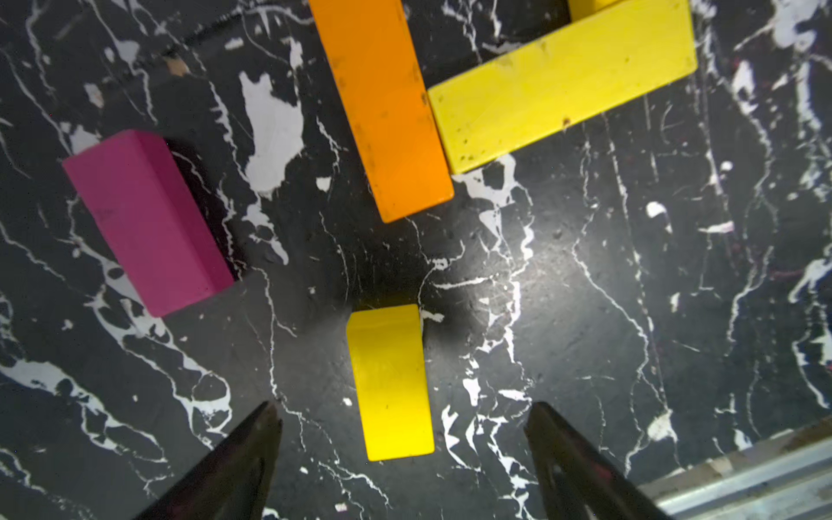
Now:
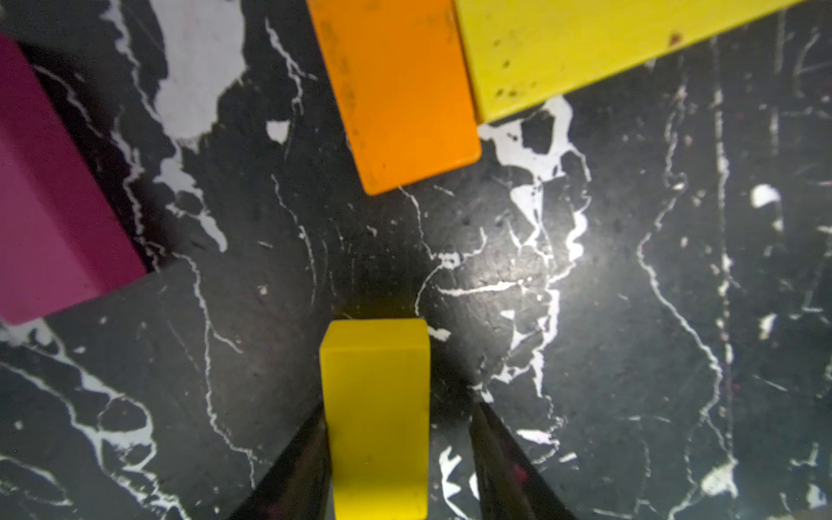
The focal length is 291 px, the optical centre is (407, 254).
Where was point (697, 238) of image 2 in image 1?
[613, 240]
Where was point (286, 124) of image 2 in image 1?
[329, 179]
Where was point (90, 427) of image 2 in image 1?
[186, 397]
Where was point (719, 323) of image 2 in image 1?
[639, 301]
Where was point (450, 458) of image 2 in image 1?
[449, 414]
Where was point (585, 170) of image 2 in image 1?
[528, 198]
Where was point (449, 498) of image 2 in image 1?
[450, 448]
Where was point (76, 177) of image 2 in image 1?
[196, 219]
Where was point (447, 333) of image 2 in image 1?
[442, 316]
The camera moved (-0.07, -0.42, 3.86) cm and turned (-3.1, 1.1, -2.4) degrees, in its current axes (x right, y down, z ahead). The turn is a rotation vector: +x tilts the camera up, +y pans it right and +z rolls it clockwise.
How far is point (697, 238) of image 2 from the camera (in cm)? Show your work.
Match in image 1: (613, 240)
Lens distortion: small
Corrected for the turn = (613, 240) rotated by (3.1, -1.1, 2.4) degrees = (606, 233)
Parallax in x = 606 - 697 = -91 px
Pixels from centre = 606 - 407 = 199 px
Depth = (focal length · move right - pixels from centre · move ahead) / parallax = (291 · (-0.07) - 199 · 3.86) / (-91) = (-20.37 - 768.14) / (-91) = -788.51 / (-91) = 8.7 cm
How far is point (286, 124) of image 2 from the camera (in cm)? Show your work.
Match in image 1: (329, 179)
Lens distortion: small
Corrected for the turn = (329, 179) rotated by (3.1, -1.1, 2.4) degrees = (325, 158)
Parallax in x = 325 - 286 = 39 px
Pixels from centre = 325 - 407 = -82 px
Depth = (focal length · move right - pixels from centre · move ahead) / parallax = (291 · (-0.07) - (-82) · 3.86) / 39 = (-20.37 - (-316.52)) / 39 = 296.15 / 39 = 7.6 cm
